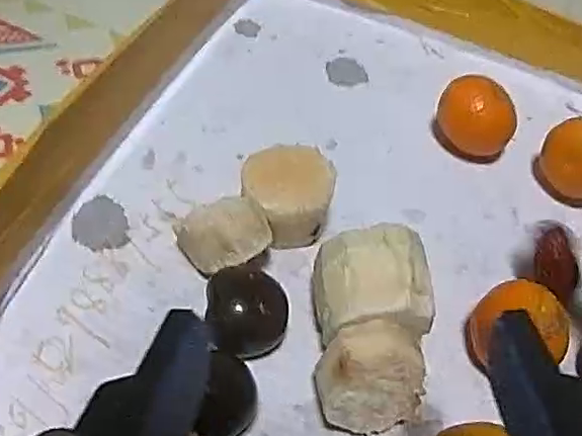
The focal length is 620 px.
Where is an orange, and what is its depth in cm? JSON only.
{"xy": [476, 116], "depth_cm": 26.6}
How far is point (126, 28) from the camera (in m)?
0.304
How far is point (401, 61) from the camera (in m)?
0.328
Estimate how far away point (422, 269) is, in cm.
18.9
